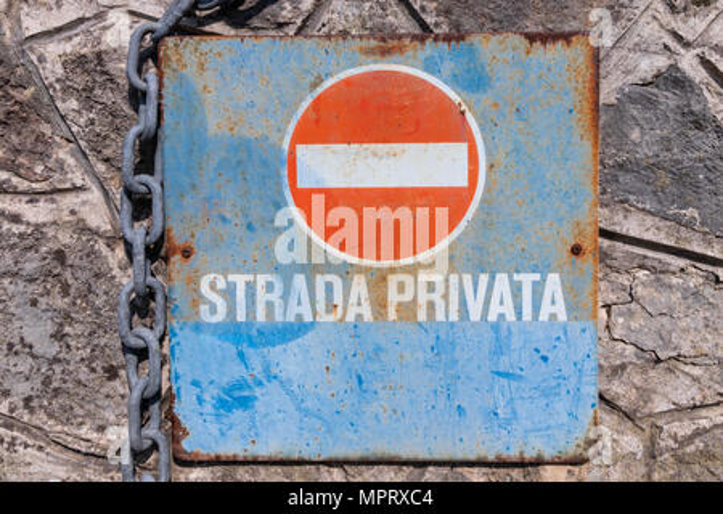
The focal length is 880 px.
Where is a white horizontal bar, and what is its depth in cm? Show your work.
Pixel: (383, 166)
Endpoints: (296, 166), (466, 164)
Size in pixels = √((466 - 296)² + (166 - 164)²) = 170 px
Real size ≈ 13.2 cm
Depth = focal length × real size / size in pixels = 880 × 13.2 / 170 = 68.3 cm
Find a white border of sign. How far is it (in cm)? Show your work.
Pixel: (476, 193)
Endpoints: (383, 65), (392, 265)
Size in pixels = √((392 - 383)² + (265 - 65)²) = 200 px
Real size ≈ 15.5 cm
Depth = focal length × real size / size in pixels = 880 × 15.5 / 200 = 68.2 cm
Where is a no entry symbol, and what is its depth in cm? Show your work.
Pixel: (384, 166)
Endpoints: (362, 66), (405, 264)
Size in pixels = √((405 - 362)² + (264 - 66)²) = 203 px
Real size ≈ 15.7 cm
Depth = focal length × real size / size in pixels = 880 × 15.7 / 203 = 68.1 cm
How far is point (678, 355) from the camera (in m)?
0.697
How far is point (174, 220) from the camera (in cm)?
69.5
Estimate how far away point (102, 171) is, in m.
0.705
